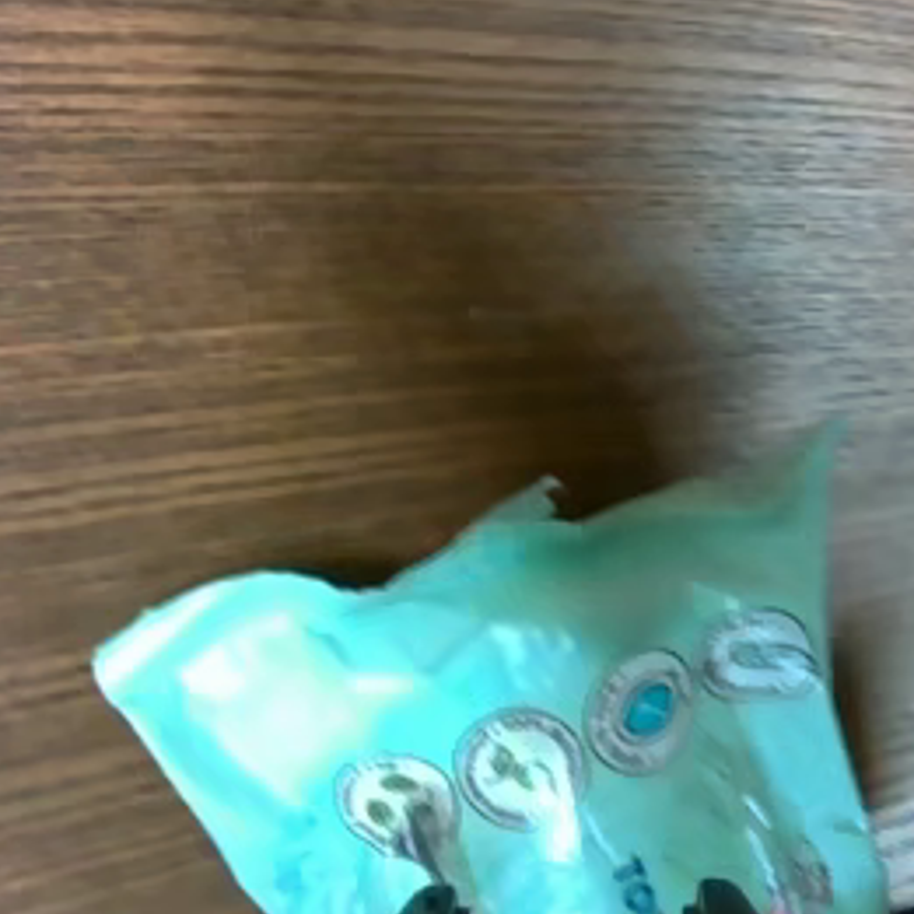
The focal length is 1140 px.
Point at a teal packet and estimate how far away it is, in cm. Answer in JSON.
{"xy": [530, 730], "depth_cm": 12.3}
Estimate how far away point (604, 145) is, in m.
0.139
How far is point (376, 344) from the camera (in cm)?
13.1
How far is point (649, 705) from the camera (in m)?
0.126
